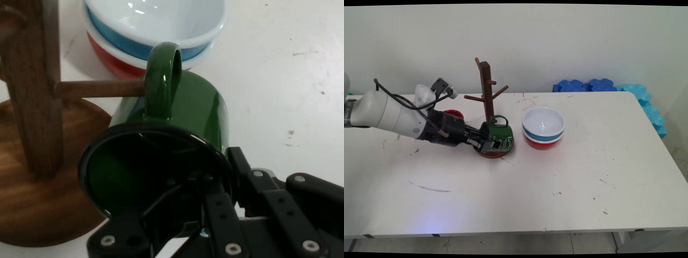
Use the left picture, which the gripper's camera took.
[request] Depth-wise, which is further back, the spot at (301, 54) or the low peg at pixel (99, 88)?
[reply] spot at (301, 54)
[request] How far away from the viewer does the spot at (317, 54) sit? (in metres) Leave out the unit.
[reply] 0.46
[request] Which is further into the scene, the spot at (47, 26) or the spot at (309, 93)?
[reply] spot at (309, 93)
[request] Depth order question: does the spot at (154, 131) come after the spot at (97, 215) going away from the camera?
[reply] no
